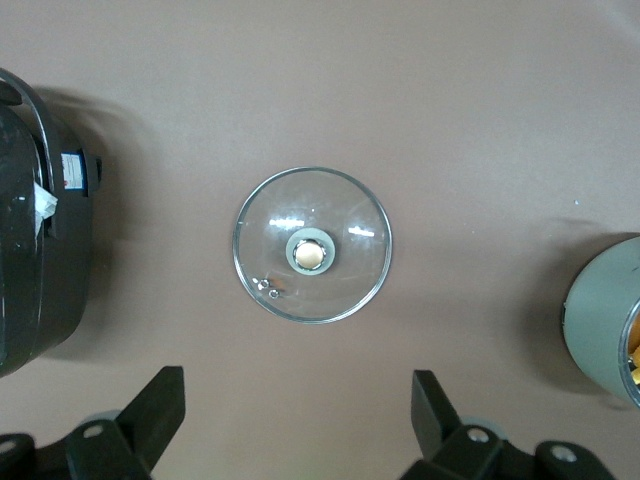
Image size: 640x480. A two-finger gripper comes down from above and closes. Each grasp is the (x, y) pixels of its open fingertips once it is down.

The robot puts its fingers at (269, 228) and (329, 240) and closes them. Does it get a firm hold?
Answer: No

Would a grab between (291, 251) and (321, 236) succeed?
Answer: No

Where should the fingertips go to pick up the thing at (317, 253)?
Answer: [[281, 242], [340, 257]]

